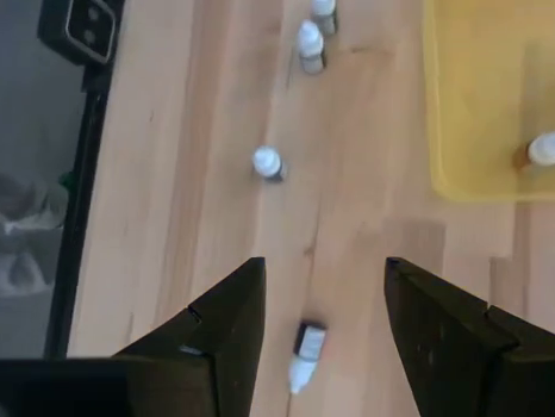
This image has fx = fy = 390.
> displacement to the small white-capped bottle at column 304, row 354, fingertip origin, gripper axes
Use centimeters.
Relative to the jaws and in their own frame, the small white-capped bottle at column 304, row 354 is 0.4 centimetres to the left, 12.1 centimetres down and 11.0 centimetres forward.
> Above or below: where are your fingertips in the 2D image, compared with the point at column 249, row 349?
The fingertips appear above the point at column 249, row 349 in the 2D image.
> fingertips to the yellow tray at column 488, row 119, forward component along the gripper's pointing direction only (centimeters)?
The fingertips would draw even with the yellow tray at column 488, row 119 after a forward move of 18.0 centimetres.
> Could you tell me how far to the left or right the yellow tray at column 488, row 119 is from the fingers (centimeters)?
The TCP must translate sideways to align with the yellow tray at column 488, row 119, by 12.5 centimetres to the right.
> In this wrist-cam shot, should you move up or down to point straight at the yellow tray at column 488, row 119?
To be aimed dead at the yellow tray at column 488, row 119, I should move in my camera view up.
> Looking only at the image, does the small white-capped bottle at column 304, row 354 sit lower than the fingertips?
Yes.
